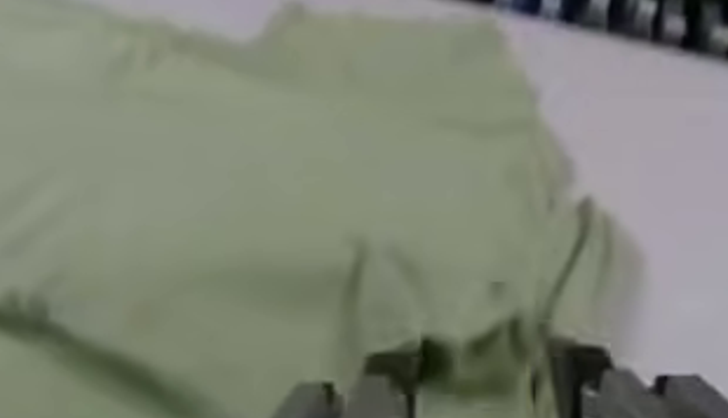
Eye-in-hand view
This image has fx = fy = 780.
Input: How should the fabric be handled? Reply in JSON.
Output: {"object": "green fabric", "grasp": "pinch an edge or fold", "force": "gentle", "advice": "lift slowly and smooth out the creases"}
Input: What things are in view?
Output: A green piece of fabric on a pale surface, dark gripper fingers at the bottom, and a row of dark and bluish shapes at the top right.
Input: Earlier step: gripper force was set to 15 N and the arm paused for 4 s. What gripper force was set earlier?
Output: The gripper force was set to 15 N.
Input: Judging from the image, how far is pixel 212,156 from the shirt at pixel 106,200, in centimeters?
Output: 5.9 cm.
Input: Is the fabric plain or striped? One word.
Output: Plain
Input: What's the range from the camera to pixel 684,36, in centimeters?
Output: 133.0 cm.
